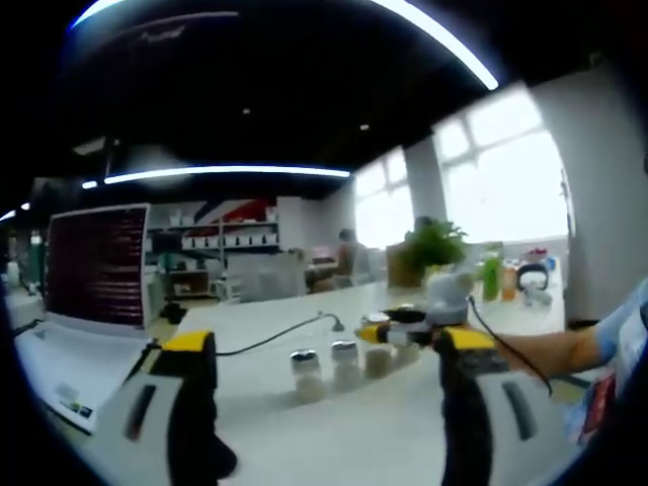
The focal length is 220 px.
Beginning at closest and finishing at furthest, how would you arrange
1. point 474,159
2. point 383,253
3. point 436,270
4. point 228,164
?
point 436,270 → point 383,253 → point 474,159 → point 228,164

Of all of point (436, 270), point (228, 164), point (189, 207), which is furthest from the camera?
point (189, 207)

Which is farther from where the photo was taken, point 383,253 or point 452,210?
point 452,210

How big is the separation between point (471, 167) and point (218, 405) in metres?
2.968

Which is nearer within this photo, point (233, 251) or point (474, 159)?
point (474, 159)

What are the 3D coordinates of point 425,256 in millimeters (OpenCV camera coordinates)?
(495, 81, 1011)

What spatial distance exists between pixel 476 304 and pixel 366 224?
363.8cm

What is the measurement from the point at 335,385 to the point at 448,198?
9.230ft

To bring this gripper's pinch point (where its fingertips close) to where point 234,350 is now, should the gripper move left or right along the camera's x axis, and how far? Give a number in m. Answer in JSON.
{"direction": "left", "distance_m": 0.253}

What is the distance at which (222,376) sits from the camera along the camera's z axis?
33.9 cm

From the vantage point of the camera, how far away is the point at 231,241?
4580 mm

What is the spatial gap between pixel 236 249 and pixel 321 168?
8.763 ft

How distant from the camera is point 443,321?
248 millimetres

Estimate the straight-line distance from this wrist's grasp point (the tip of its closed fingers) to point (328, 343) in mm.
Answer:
460

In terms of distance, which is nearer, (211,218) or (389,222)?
(389,222)

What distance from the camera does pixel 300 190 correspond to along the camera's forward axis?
571.1 cm

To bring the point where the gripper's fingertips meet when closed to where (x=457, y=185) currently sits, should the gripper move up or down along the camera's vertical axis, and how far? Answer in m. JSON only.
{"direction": "up", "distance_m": 0.772}

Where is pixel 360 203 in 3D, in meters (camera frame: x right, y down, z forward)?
(0.653, -0.789, 4.333)

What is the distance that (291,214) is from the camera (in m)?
5.355

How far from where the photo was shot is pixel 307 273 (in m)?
3.206

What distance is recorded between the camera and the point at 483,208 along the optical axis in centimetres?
204.0

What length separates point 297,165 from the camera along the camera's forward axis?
13.631ft

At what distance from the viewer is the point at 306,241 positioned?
17.600 feet

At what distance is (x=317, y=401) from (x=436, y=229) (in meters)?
1.000

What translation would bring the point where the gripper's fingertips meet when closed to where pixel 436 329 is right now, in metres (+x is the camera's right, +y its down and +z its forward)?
(0.155, 0.075, 0.129)

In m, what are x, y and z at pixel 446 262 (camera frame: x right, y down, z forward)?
(0.600, 0.112, 0.971)

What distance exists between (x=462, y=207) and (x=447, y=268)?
73.87 inches
